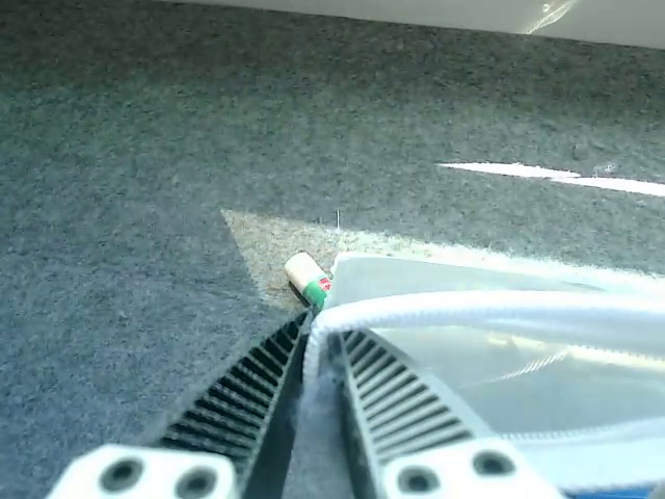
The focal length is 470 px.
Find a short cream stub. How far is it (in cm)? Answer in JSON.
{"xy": [303, 277], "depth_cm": 30.2}
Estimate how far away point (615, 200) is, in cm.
33.3
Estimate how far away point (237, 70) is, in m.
0.414
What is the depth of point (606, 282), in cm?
30.1
